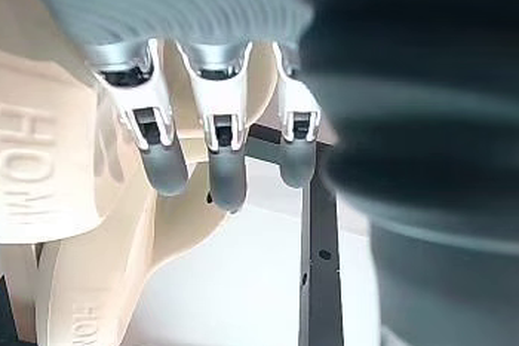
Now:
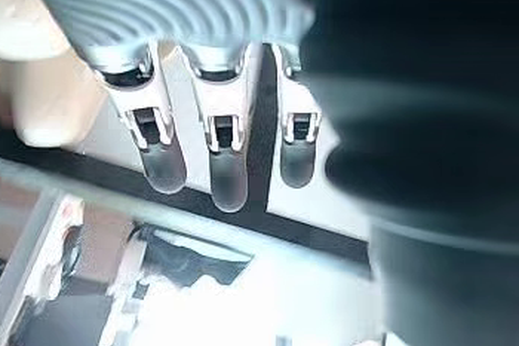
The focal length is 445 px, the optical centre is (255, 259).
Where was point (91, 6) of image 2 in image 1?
on the gripper
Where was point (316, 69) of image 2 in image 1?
on the gripper
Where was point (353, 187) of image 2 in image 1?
on the gripper
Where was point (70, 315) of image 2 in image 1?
out of view
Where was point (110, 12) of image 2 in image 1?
on the gripper
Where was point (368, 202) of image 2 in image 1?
on the gripper
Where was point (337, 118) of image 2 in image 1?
on the gripper
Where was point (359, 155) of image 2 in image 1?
on the gripper
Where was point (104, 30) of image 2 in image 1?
on the gripper
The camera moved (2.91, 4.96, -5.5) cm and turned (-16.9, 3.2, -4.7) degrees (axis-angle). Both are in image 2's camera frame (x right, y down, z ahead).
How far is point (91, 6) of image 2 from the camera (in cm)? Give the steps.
Match in image 1: it moves with the camera, so can't triangulate
Depth: about 7.1 cm
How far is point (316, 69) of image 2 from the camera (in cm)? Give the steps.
Match in image 1: it moves with the camera, so can't triangulate
Depth: about 6.2 cm
